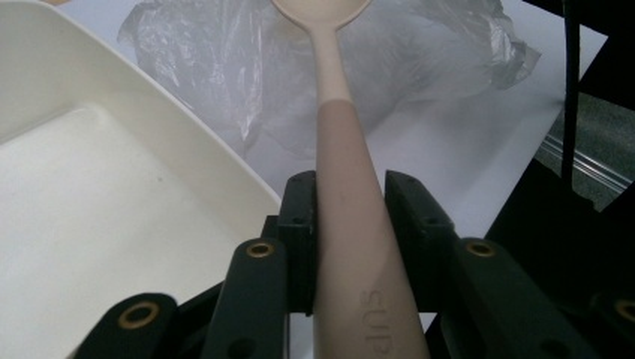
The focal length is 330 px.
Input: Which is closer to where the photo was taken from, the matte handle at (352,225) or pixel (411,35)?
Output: The matte handle at (352,225).
